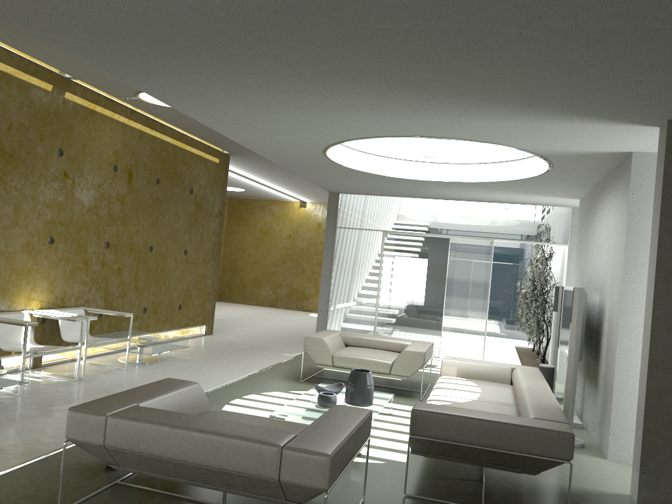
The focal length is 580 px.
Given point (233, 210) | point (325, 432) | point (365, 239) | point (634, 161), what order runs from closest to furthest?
1. point (325, 432)
2. point (634, 161)
3. point (365, 239)
4. point (233, 210)

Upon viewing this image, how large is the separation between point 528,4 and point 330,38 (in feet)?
3.53

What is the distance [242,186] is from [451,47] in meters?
12.5

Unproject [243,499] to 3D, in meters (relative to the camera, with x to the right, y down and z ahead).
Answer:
(-0.56, 1.50, 3.52)

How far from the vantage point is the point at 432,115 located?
4.56 metres

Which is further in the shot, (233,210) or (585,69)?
(233,210)

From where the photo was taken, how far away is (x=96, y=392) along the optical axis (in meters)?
5.74

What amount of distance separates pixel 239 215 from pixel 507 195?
441 inches

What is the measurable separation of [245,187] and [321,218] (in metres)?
2.92

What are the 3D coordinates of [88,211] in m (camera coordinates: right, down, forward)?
(-3.04, -0.49, 7.14)

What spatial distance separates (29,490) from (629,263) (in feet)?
15.8

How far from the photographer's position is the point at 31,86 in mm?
6121

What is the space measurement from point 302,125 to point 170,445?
3198mm

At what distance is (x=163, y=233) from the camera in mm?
8806

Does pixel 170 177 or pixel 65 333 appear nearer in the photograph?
pixel 65 333

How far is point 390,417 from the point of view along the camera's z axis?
5811 millimetres

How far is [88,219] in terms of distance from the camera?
23.5ft

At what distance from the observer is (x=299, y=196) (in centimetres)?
1636

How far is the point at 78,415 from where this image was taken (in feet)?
10.1

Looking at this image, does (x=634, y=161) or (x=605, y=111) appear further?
(x=634, y=161)

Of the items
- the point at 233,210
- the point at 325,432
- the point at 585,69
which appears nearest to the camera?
the point at 325,432

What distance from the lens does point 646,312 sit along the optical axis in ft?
13.9

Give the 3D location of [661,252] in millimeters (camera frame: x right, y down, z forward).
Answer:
(2277, 7, 4075)
